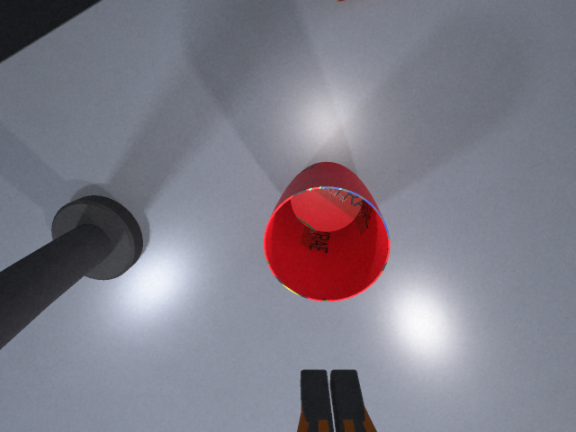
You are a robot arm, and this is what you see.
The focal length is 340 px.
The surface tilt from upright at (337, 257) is 3 deg.
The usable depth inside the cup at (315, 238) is 0.110 m.
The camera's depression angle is 70 deg.
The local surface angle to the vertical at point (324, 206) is 90 deg.
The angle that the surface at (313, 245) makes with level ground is 85 deg.
